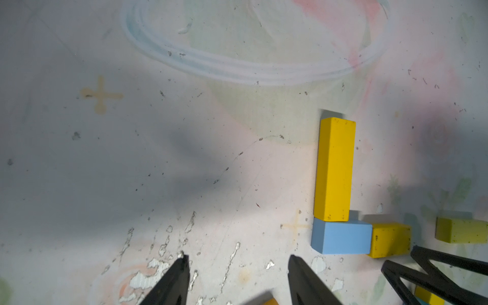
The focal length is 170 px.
Relative to the gripper, the short yellow block at x=391, y=240 is on the right.
Along the tool axis, the short yellow block at x=391, y=240 sits beyond the tool tip by 2.5 inches.
